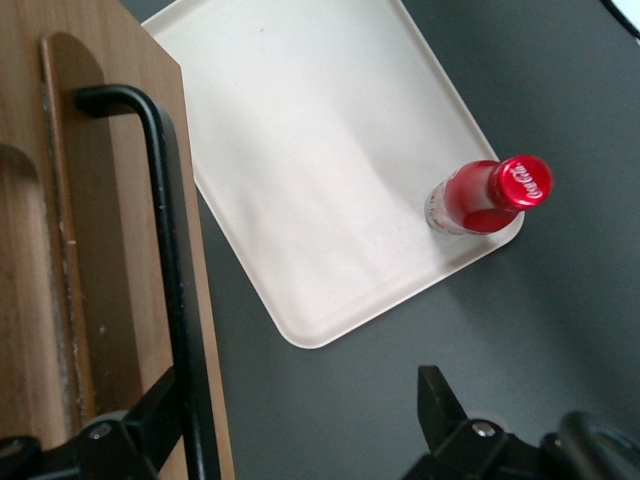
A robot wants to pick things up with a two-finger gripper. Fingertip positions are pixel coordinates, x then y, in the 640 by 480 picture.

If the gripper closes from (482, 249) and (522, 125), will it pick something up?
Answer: Yes

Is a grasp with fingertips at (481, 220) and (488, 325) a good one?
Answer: No

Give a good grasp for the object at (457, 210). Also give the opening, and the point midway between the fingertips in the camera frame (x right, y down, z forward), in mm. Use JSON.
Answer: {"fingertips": [[468, 159], [526, 227]], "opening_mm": 53, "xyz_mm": [103, -28, 229]}

